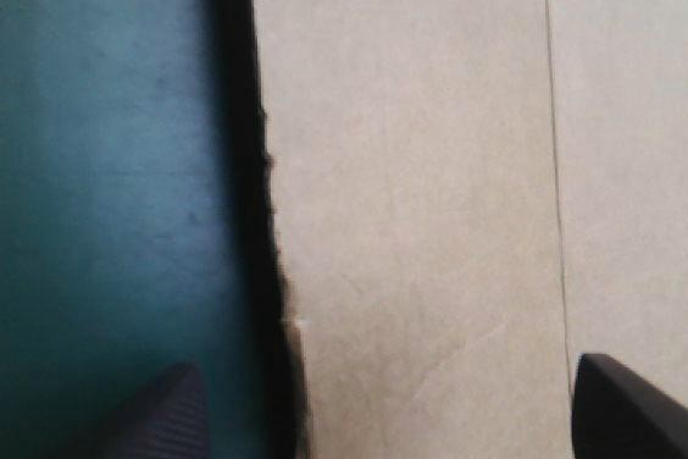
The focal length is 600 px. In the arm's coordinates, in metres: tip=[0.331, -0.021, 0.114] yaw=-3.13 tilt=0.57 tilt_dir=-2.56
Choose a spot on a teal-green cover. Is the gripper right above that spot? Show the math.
Teal-green cover: at (111, 200)
Spot straight below the gripper: (317, 359)
Gap right in the image ≈ -0.046 m
Gap up in the image ≈ 0.043 m
Image right, in the arm's axes = (cos(yaw), sin(yaw)) = (cos(-3.13), sin(-3.13)) = (-1.000, -0.012)
Image up, in the arm's axes = (-sin(yaw), cos(yaw)) = (0.012, -1.000)
Move = gap right · image right + gap up · image up = -0.046 · (-1.000, -0.012) + 0.043 · (0.012, -1.000) = (0.047, -0.042) m
Goal = tip + move = (0.331, -0.021) + (0.047, -0.042) = (0.378, -0.063) m
Distance to move = √(0.047² + (-0.042)²) = 0.063 m
Lined up (within 0.02 m)? 0.063 ≥ 0.02, so no
